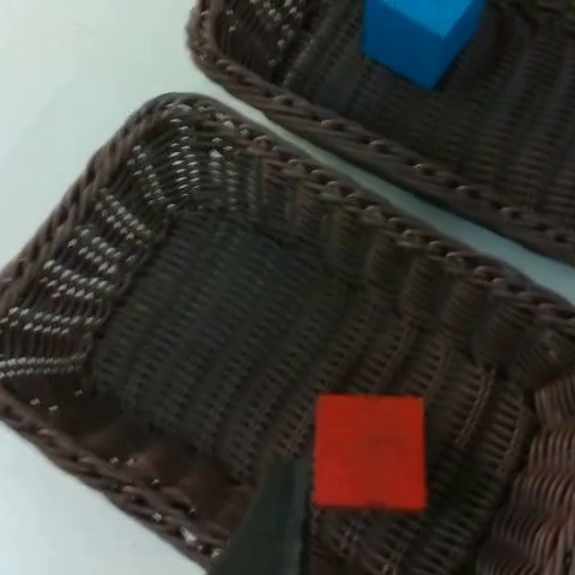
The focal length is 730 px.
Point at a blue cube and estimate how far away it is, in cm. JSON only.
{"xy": [413, 36], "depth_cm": 38.7}
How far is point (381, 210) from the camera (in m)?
0.360
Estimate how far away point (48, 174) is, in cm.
44.3
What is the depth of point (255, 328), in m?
0.397
